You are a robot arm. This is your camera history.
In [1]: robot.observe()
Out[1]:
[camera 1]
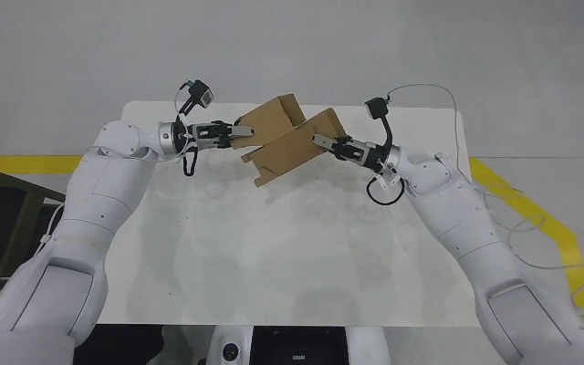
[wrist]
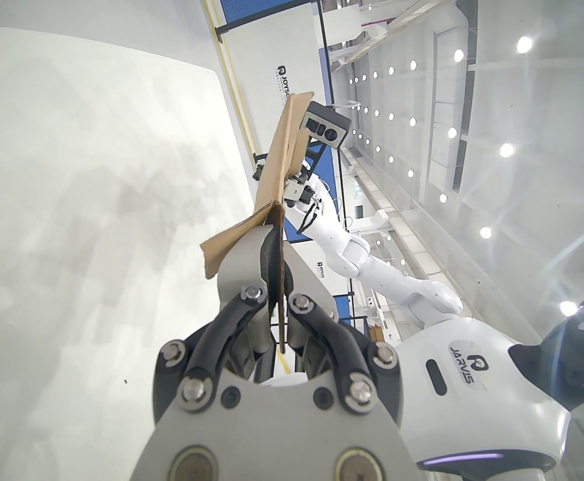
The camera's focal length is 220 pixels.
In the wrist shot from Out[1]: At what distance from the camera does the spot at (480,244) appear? approx. 3.55 m
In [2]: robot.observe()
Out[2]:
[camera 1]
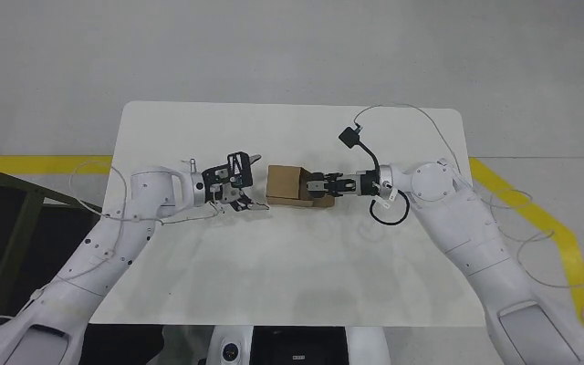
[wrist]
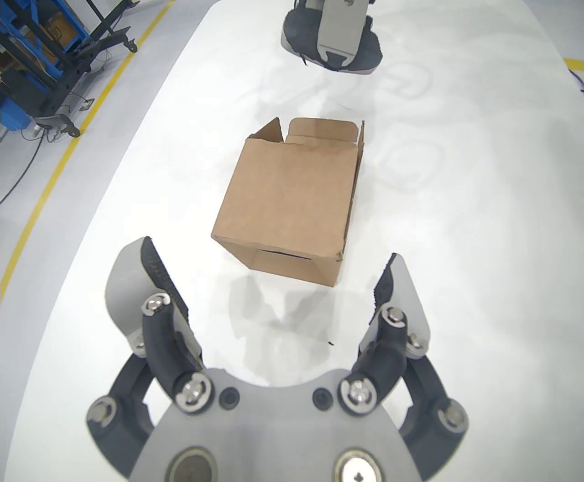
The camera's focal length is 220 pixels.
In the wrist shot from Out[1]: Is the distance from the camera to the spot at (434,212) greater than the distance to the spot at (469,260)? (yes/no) yes
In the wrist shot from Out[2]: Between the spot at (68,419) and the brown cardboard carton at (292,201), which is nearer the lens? the brown cardboard carton at (292,201)
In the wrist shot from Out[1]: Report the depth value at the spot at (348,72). approx. 5.79 m
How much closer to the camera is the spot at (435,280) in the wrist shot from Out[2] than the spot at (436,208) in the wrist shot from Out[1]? 4.31 m
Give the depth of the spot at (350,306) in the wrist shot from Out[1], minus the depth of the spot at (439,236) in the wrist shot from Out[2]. 3.69 m
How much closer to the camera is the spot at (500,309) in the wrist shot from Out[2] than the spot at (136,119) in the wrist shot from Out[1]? 0.11 m
